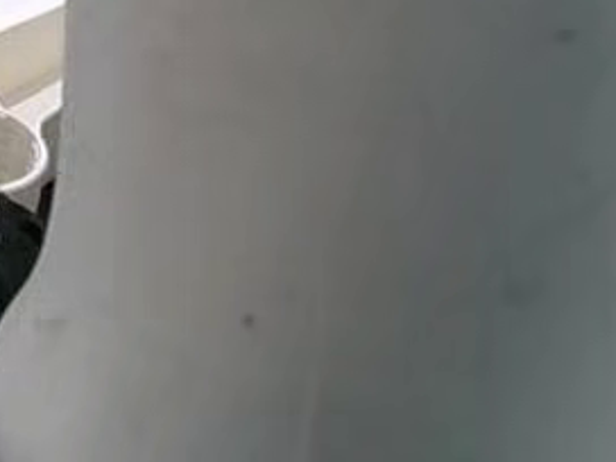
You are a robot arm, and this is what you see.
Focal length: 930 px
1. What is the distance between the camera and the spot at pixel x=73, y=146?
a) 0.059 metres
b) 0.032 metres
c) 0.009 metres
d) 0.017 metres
a
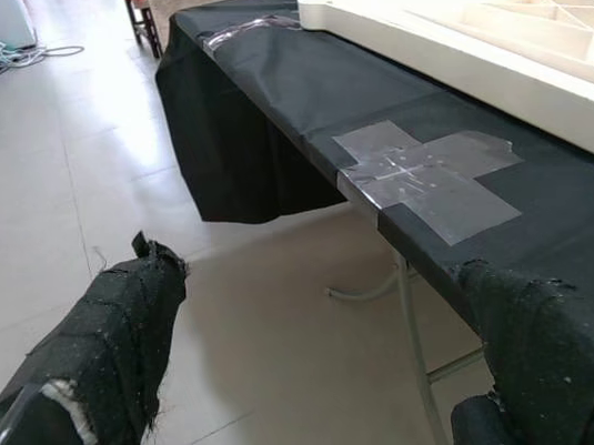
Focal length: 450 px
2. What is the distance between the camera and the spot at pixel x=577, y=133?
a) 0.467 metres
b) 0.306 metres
b
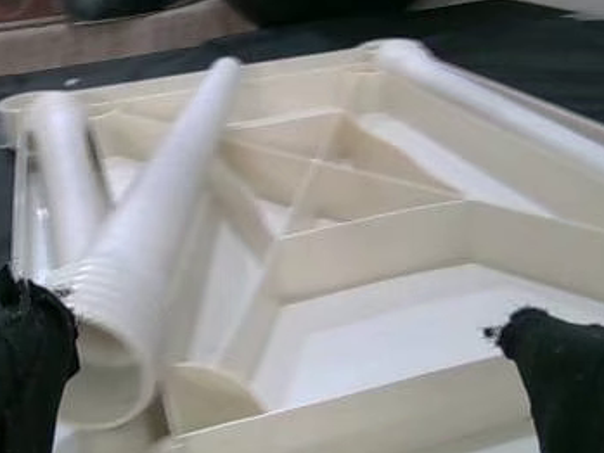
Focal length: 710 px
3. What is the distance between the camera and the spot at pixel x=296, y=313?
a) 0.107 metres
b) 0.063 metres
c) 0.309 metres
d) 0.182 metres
c
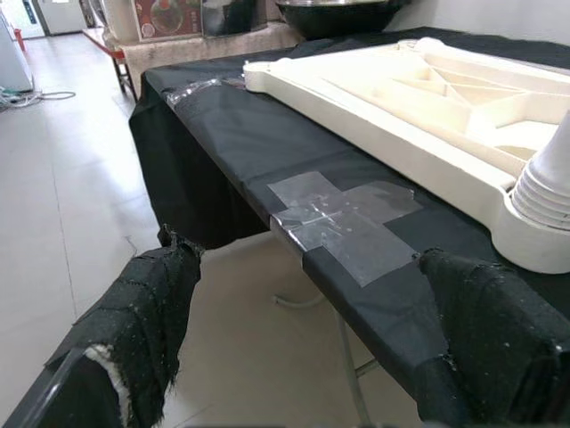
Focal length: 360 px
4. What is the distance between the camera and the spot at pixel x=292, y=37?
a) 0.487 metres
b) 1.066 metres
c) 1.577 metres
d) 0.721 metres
b
